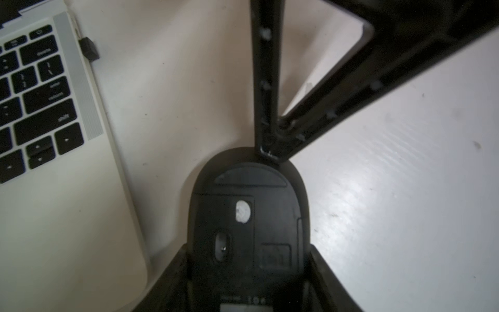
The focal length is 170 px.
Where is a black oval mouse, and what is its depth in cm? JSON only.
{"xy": [248, 216], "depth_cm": 8.9}
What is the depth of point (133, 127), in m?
0.125
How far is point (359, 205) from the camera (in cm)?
10.8
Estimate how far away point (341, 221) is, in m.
0.106
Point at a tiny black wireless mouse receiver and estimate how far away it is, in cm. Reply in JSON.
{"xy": [89, 48], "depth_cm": 13.4}
